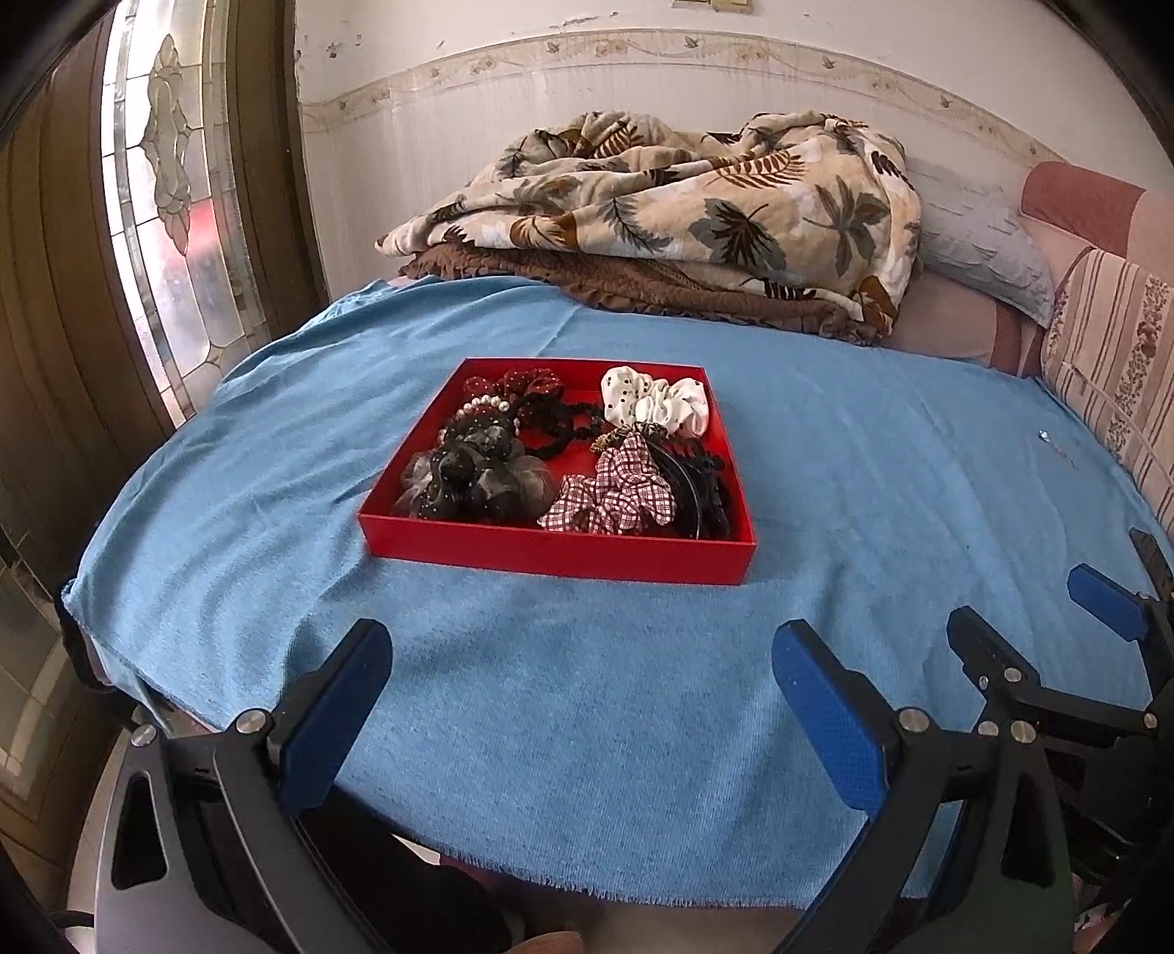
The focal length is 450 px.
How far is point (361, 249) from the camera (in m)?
1.036
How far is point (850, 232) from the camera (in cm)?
50.3
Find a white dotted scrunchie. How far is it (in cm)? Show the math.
Pixel: (657, 401)
Edges: (600, 394), (708, 408)
Size in pixels = sqrt((708 - 600)**2 + (408 - 394)**2) = 109 px
Real size ~ 9.3 cm
Depth = focal length * real size / size in pixels = 450 * 9.3 / 109 = 38.4 cm
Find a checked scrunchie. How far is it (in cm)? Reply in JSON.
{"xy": [617, 494], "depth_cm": 26.7}
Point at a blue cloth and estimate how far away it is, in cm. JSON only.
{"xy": [588, 698], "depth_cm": 20.4}
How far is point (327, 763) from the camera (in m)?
0.067
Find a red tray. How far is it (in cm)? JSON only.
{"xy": [566, 560], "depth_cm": 25.2}
